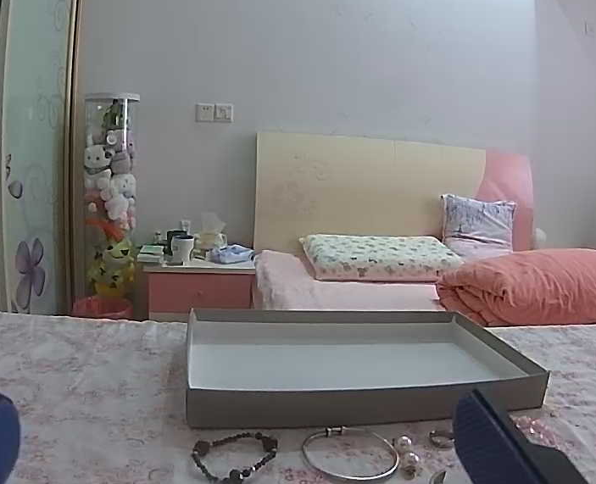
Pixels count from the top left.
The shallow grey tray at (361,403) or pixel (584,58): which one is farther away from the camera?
pixel (584,58)
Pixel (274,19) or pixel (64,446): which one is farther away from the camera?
pixel (274,19)
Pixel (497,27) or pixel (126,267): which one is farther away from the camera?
pixel (497,27)
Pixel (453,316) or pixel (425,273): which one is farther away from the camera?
pixel (425,273)
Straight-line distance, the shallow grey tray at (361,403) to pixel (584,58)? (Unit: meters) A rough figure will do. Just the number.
3.0
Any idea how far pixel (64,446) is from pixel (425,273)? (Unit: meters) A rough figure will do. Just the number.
1.9
